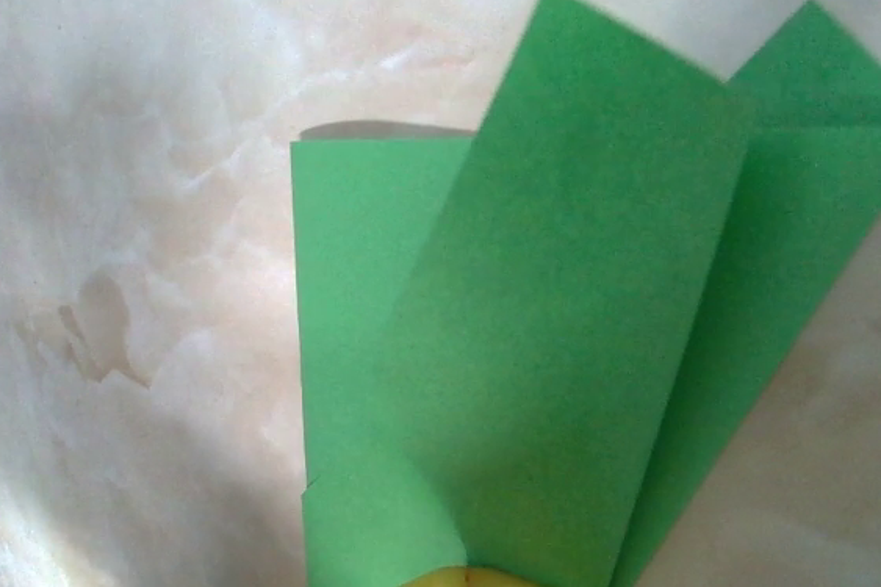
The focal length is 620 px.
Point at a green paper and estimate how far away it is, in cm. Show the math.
Pixel: (535, 337)
Edge pixels: (467, 551), (632, 34)
Apparent size = √((632 − 467)² + (551 − 34)²) = 543 px
Physical size ≈ 6.9 cm
Depth = focal length × physical size ÷ apparent size = 620 × 6.9 ÷ 543 = 7.9 cm
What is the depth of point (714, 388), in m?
0.07
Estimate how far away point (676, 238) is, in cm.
6.2
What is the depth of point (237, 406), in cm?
12.2
